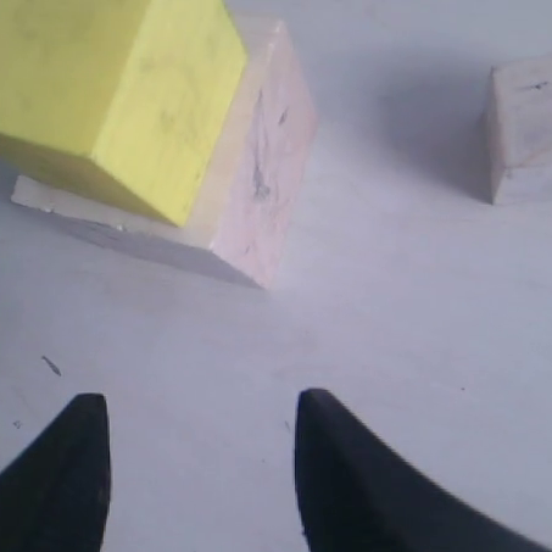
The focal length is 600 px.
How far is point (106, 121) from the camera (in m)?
0.133
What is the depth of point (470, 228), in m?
0.236
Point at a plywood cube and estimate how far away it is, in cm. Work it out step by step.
Pixel: (539, 94)
Edges: (536, 59), (536, 200)
Apparent size = 200 - 59 = 141 px
Physical size ≈ 5.0 cm
Depth = focal length × physical size / apparent size = 600 × 5.0 / 141 = 21.3 cm
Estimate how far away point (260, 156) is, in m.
0.199
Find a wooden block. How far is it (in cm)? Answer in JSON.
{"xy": [102, 96], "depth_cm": 13.4}
